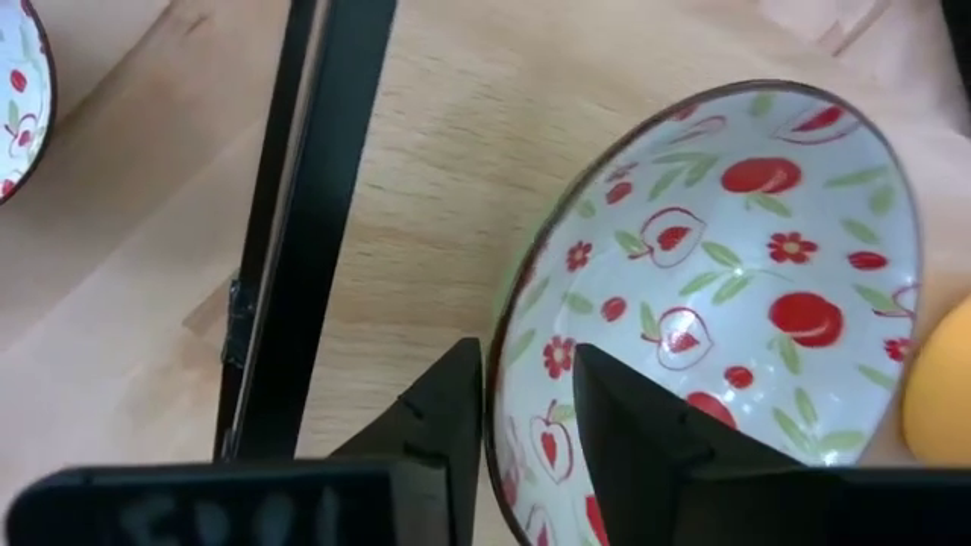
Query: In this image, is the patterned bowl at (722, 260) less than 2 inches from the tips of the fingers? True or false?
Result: False.
